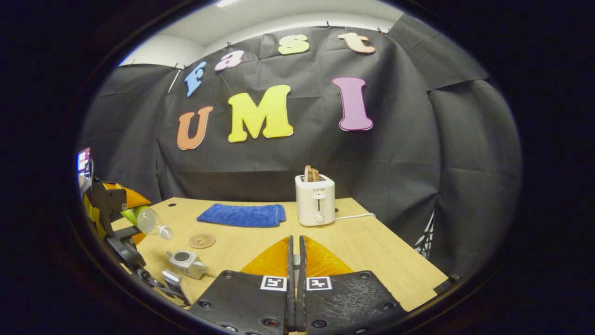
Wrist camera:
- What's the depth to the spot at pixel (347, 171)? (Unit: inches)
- ~25.8 in
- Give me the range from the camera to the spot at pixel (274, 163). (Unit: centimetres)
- ~69.9 cm
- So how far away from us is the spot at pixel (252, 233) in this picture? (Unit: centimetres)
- ~46.1 cm
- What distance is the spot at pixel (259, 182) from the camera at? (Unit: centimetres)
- ~73.9 cm
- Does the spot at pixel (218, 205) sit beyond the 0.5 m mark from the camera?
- yes
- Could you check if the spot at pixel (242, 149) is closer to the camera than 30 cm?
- no
